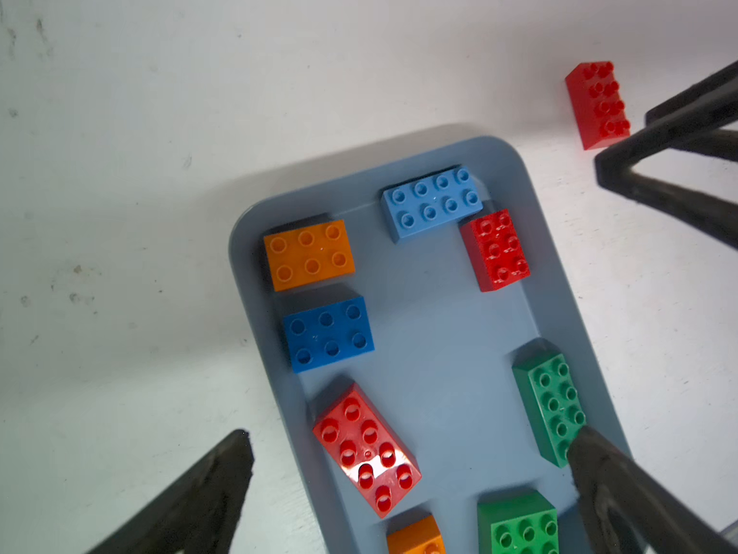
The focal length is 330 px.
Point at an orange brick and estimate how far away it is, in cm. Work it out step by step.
Pixel: (308, 254)
Opposite edges: (268, 265), (349, 246)
Size in the image = √((349 − 268)² + (265 − 246)²) = 83 px
Actual size ≈ 4.8 cm
Depth = focal length × actual size ÷ size in the image = 330 × 4.8 ÷ 83 = 19.1 cm
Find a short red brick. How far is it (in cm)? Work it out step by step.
Pixel: (495, 249)
Opposite edges: (483, 216), (507, 285)
Size in the image = √((507 − 483)² + (285 − 216)²) = 73 px
Actual size ≈ 4.8 cm
Depth = focal length × actual size ÷ size in the image = 330 × 4.8 ÷ 73 = 21.7 cm
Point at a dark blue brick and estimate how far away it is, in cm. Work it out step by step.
Pixel: (329, 333)
Opposite edges: (288, 345), (369, 324)
Size in the image = √((369 − 288)² + (345 − 324)²) = 84 px
Actual size ≈ 4.7 cm
Depth = focal length × actual size ÷ size in the image = 330 × 4.7 ÷ 84 = 18.5 cm
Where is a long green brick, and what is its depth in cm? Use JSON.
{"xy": [552, 409], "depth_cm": 21.9}
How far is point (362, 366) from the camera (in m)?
0.21
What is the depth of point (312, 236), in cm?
19.5
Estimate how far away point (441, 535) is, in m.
0.21
